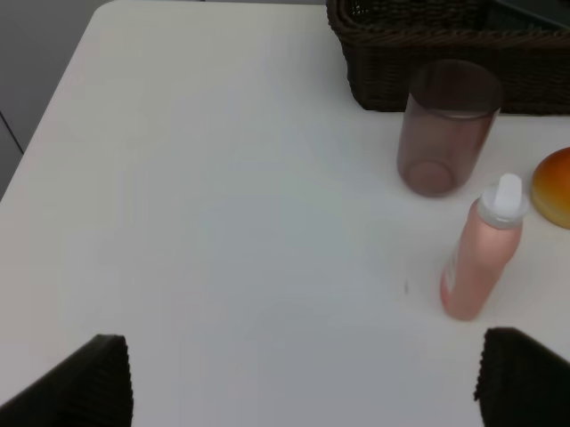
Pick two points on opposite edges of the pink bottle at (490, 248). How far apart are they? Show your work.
Real size ≈ 3.3 cm
Opposite edges: (461, 236), (511, 258)
Size in pixels = √((511 − 461)² + (258 − 236)²) = 55 px
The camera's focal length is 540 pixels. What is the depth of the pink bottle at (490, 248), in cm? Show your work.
Depth = focal length × real size ÷ size in pixels = 540 × 3.3 ÷ 55 = 32.4 cm
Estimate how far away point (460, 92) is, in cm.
40.1
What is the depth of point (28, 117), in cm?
85.7
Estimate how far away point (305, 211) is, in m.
0.462
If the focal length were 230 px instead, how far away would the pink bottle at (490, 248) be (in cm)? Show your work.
Depth = focal length × real size ÷ size in pixels = 230 × 3.3 ÷ 55 = 13.8 cm
